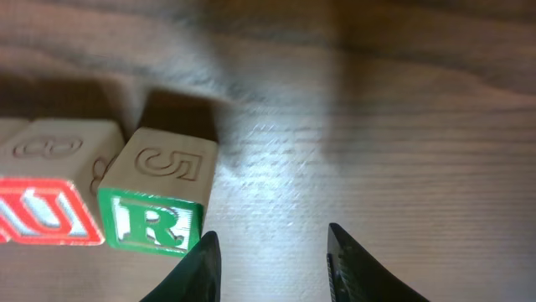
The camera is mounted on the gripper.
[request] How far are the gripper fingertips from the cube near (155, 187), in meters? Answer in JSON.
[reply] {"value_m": 0.043}
